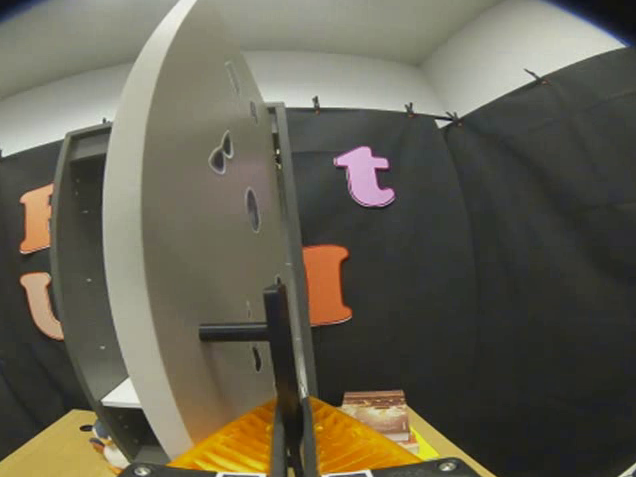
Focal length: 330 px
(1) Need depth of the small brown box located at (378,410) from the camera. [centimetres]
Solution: 73.5
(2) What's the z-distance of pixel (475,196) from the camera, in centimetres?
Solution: 117.8
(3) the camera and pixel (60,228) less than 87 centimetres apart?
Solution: Yes.
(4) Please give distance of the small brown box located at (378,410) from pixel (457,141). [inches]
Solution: 48.4
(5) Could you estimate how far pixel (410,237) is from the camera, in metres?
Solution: 1.132
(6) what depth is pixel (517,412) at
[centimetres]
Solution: 88.0
